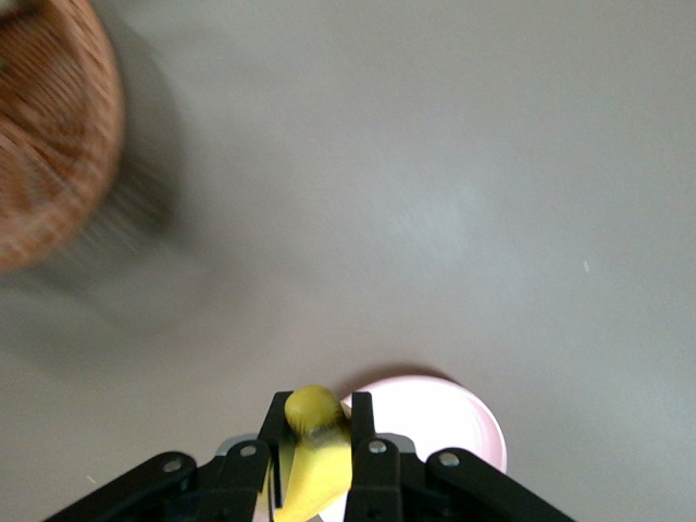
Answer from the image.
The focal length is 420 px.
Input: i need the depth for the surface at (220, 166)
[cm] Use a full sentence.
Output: The z-distance from the camera to the surface at (220, 166) is 36.0 cm.
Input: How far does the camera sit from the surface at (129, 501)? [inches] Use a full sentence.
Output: Seen from the camera, the surface at (129, 501) lies at a depth of 3.7 in.
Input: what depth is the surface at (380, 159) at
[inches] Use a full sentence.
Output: In camera coordinates, the surface at (380, 159) has a depth of 14.6 in.
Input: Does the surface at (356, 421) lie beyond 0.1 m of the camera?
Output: Yes.
